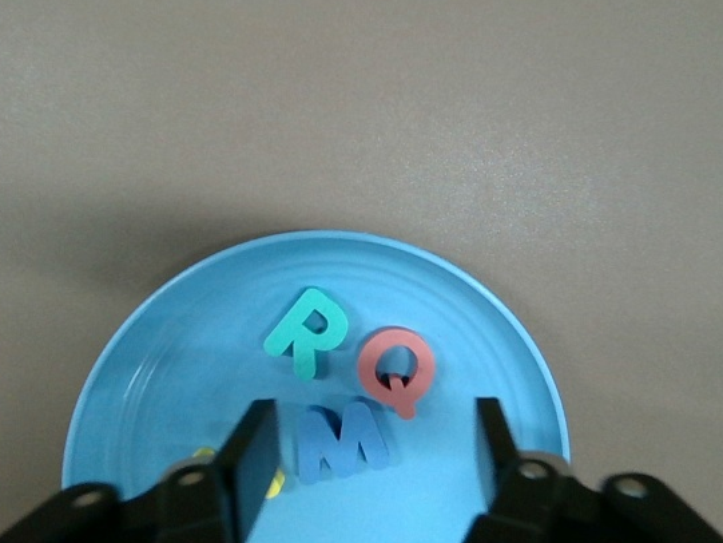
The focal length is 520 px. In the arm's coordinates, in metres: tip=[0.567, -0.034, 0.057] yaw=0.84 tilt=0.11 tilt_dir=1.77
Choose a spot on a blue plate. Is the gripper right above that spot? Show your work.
Blue plate: at (181, 372)
Spot straight below the gripper: (374, 370)
Offset right in the image ≈ -0.079 m
Offset up in the image ≈ 0.001 m
Image right, in the arm's axes = (cos(yaw), sin(yaw)) = (cos(0.84), sin(0.84)) = (0.667, 0.745)
Image up, in the arm's axes = (-sin(yaw), cos(yaw)) = (-0.745, 0.667)
Move = offset right × image right + offset up × image up = -0.079 × (0.667, 0.745) + 0.001 × (-0.745, 0.667) = (-0.053, -0.058) m
New position = tip + move = (0.567, -0.034) + (-0.053, -0.058) = (0.514, -0.092) m
Length of the move = √((-0.053)² + (-0.058)²) = 0.079 m
Lined up (within 0.02 m)? 0.079 ≥ 0.02, so no
